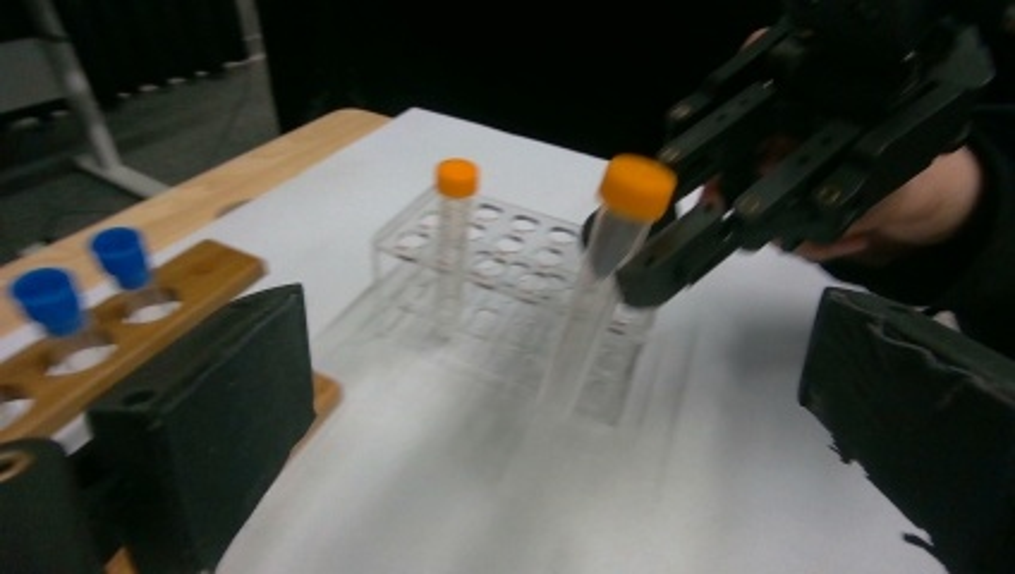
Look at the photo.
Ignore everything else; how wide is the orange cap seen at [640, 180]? Roughly 2.0 cm.
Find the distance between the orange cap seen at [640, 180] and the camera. Roughly 14.9 cm.
